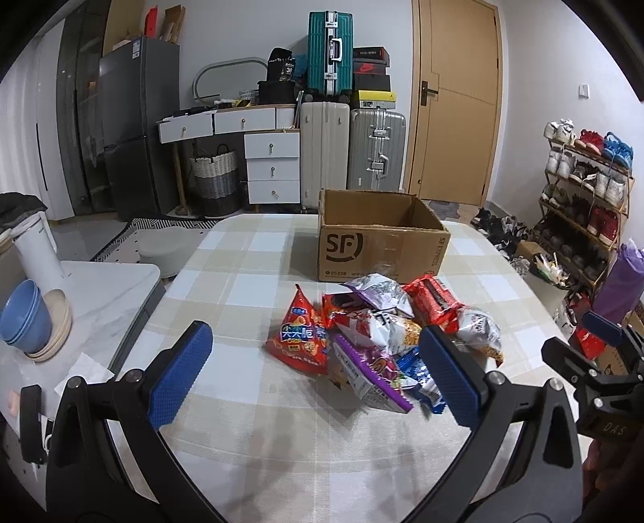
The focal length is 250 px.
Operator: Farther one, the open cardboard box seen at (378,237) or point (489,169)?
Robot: Point (489,169)
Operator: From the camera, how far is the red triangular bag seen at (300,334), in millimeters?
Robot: 292 millimeters
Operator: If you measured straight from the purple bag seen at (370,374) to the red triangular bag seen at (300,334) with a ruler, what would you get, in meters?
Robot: 0.108 meters
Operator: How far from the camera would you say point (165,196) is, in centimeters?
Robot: 180.7 centimeters
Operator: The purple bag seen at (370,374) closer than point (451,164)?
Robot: Yes
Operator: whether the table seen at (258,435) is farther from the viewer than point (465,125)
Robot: No
